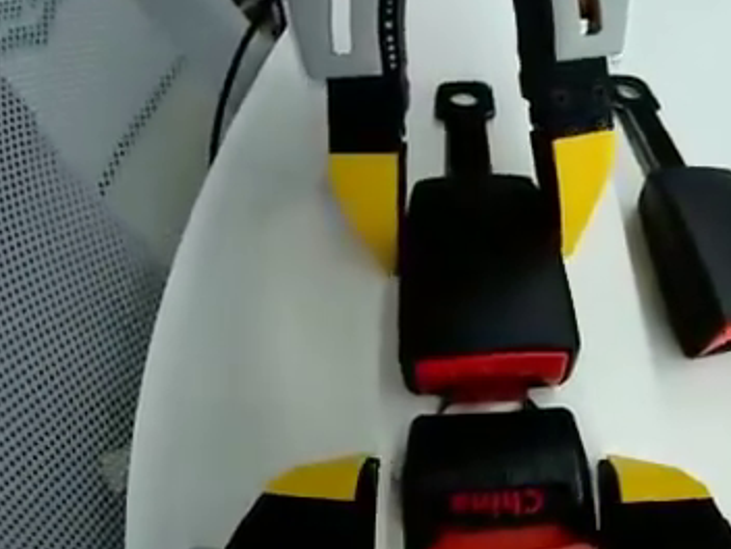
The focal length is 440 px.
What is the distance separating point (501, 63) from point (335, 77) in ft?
0.472

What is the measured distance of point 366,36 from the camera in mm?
114

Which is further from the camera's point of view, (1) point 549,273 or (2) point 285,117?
(2) point 285,117

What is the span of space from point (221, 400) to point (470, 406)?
91 millimetres

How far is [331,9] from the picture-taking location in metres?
0.110

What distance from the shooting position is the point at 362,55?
0.117 metres

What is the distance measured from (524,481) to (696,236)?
0.103m

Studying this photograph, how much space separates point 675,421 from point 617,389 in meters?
0.025

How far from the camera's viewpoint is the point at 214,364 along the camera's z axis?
164mm

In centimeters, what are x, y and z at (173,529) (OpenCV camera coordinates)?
(-7.8, 9.4, 13.6)

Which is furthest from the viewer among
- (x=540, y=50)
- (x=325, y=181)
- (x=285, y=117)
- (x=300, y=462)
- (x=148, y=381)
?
(x=285, y=117)

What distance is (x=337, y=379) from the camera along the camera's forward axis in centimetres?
15.3

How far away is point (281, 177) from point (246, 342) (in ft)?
0.264

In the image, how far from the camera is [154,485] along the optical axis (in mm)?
145

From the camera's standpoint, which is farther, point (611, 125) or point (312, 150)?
point (312, 150)

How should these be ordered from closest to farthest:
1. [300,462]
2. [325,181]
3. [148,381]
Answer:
[300,462], [148,381], [325,181]

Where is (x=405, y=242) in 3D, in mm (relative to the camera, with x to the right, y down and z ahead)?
(14, -11, 147)

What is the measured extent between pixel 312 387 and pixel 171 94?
0.197 meters

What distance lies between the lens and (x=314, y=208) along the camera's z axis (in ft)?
0.627

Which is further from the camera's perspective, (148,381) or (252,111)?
(252,111)

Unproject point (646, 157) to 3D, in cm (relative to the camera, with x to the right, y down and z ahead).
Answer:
(12.7, -5.4, 16.7)

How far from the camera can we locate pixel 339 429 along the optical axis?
0.144 metres

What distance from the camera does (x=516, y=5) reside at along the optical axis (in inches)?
4.49
